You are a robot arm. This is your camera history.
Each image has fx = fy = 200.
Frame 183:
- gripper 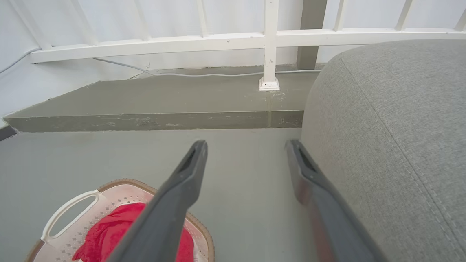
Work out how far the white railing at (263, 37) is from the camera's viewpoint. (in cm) ~59.3 cm
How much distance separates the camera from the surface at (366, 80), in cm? ~26.1 cm
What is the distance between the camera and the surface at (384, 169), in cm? ~18.6 cm
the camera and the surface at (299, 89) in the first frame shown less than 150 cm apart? yes
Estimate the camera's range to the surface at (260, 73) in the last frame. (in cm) ~79.5 cm
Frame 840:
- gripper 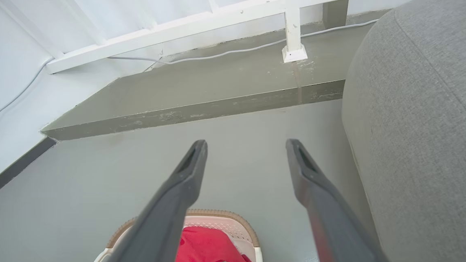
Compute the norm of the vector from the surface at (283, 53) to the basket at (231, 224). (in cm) ~52.6 cm
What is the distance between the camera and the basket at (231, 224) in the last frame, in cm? ~34.2 cm
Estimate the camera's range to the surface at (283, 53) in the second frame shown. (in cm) ~63.2 cm
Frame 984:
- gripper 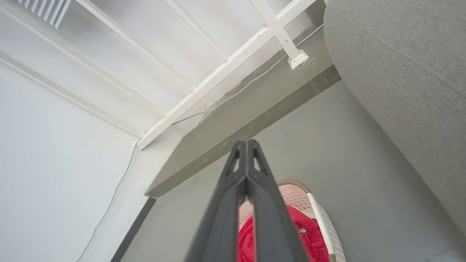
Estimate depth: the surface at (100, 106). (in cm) ~89.5 cm
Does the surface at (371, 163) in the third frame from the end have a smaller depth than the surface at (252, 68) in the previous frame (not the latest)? yes
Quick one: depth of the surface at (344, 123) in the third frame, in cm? ~56.0 cm
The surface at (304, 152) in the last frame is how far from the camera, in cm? ~60.5 cm
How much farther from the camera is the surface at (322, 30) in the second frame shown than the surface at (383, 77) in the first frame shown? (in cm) 40.5 cm
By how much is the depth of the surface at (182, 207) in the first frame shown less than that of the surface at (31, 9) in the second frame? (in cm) 51.0 cm
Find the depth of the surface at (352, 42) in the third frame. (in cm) ~30.1 cm
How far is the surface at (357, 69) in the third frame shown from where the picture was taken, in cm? ~30.4 cm
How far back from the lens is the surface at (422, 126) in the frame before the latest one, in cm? ~17.7 cm
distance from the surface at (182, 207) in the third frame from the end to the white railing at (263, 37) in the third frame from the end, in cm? ~61.2 cm
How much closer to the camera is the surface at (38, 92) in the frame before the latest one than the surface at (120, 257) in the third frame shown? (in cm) 32.7 cm
